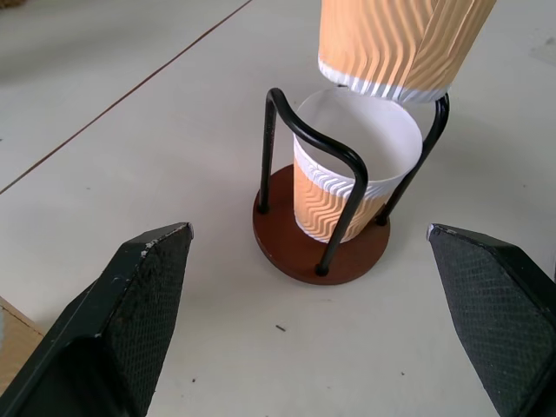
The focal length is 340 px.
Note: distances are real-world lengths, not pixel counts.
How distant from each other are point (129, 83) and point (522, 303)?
0.355 metres

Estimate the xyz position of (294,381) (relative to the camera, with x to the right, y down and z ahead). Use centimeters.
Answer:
(1.0, 10.3, 20.4)

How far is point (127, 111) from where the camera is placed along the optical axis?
0.310m

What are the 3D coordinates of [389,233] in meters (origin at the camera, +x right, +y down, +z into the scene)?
(0.083, 0.018, 0.253)

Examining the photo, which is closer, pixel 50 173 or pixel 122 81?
pixel 50 173

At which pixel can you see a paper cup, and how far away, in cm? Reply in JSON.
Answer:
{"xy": [394, 43], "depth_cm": 12.0}

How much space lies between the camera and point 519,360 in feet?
0.214

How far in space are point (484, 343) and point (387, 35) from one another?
101 mm

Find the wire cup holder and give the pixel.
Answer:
[322, 243]

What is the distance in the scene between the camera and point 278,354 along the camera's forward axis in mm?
212

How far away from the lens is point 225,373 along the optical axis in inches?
8.01

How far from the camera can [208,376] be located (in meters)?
0.202

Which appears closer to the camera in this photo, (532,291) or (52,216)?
(532,291)

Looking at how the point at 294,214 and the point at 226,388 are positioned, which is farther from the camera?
the point at 294,214

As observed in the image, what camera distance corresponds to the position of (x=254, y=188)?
0.903ft

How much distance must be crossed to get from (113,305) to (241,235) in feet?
0.631

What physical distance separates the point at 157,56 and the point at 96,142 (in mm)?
125

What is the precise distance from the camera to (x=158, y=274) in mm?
77

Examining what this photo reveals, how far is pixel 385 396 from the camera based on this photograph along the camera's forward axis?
203 millimetres
